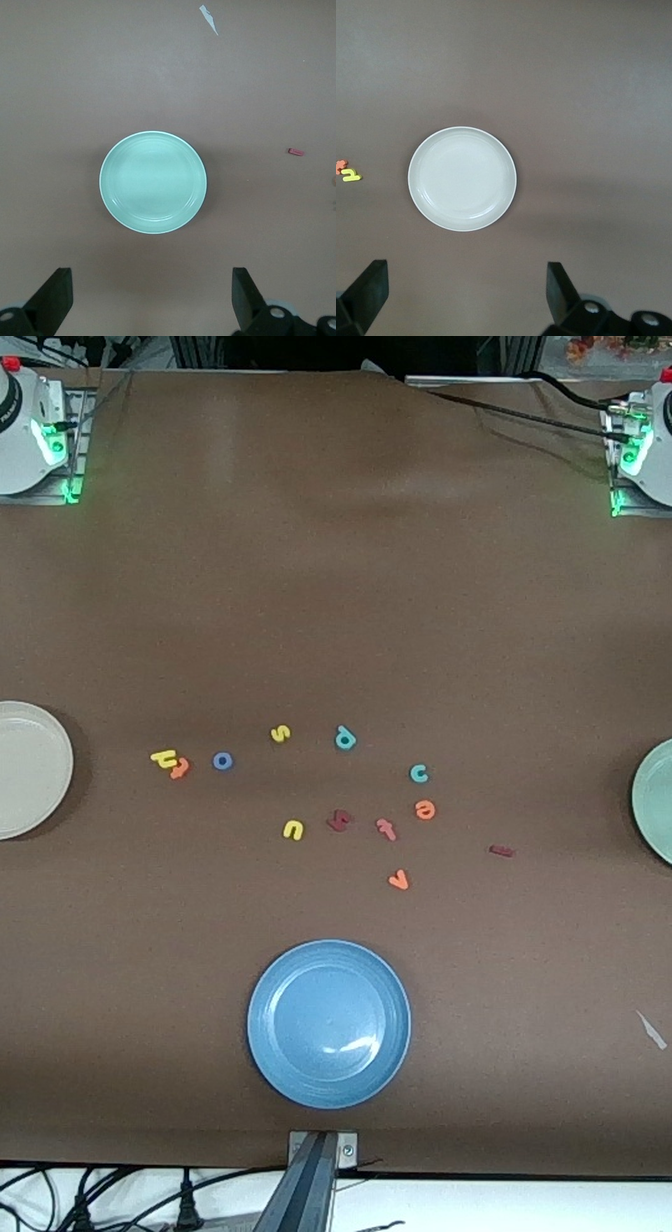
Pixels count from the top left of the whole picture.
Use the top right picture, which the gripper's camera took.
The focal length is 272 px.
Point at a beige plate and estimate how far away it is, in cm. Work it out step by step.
Pixel: (462, 177)
Edges: (408, 179), (517, 179)
Size in pixels = 517 - 408 = 109 px
Actual size ≈ 20.0 cm
Distance from the camera = focal length · actual size / size in pixels = 272 · 20.0 / 109 = 49.9 cm
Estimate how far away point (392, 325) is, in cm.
59.1
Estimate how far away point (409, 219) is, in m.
0.540
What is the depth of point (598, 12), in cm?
45.9
